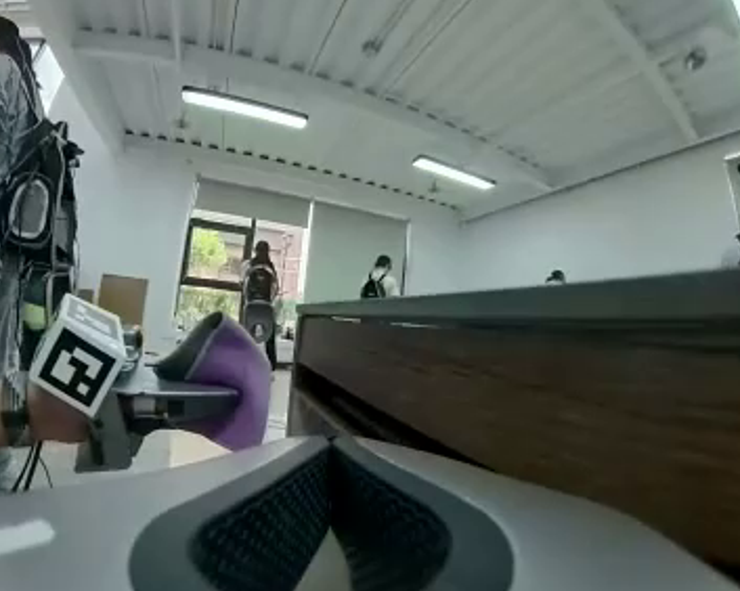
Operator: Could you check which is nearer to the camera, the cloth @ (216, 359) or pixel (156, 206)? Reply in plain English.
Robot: Should be the cloth @ (216, 359).
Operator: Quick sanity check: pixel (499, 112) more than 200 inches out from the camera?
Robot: No
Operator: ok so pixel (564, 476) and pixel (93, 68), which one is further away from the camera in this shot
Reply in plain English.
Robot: Pixel (93, 68) is more distant.
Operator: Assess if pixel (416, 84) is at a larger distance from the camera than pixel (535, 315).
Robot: Yes
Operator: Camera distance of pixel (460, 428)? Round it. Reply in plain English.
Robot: Estimated at 5 inches.
